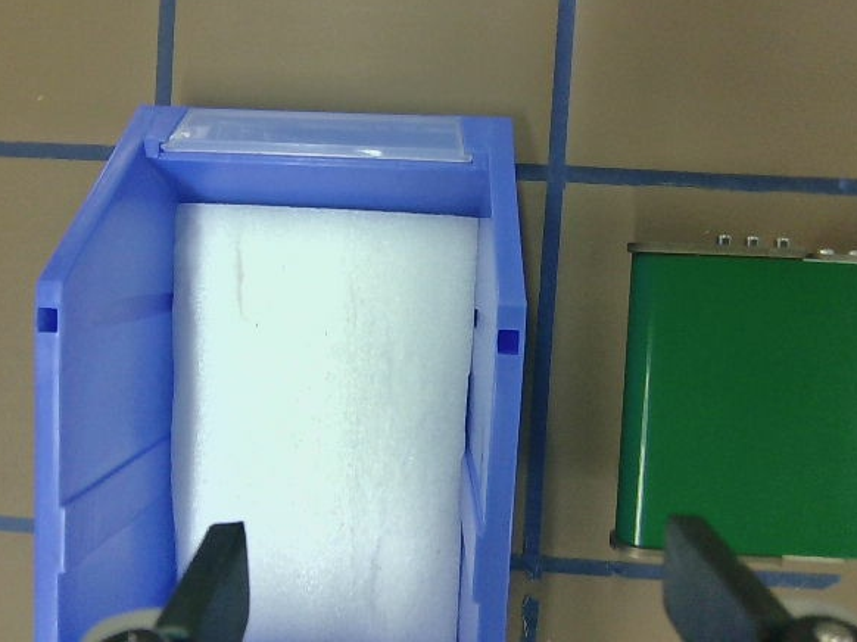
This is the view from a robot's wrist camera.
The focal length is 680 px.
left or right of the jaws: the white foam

With respect to the fingers, the white foam is located on the left.

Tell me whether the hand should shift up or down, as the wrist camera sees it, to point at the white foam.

From the wrist cam's viewpoint, getting the tool on the white foam means going up.

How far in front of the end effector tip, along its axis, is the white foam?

For the fingertips to be even with the white foam, the arm must advance 0.228 m.

